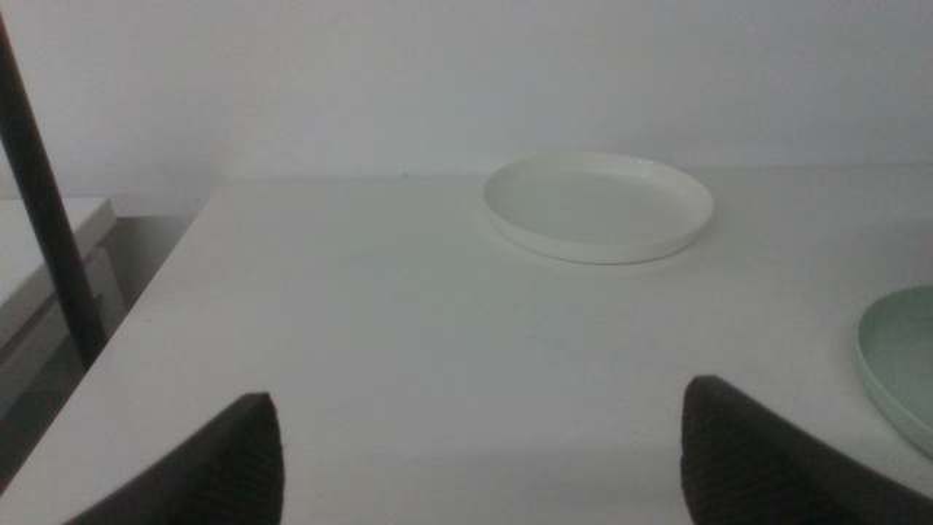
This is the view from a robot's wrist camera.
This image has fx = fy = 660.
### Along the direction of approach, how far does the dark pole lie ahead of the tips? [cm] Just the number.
29.0

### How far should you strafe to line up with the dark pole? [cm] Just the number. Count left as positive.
25.8

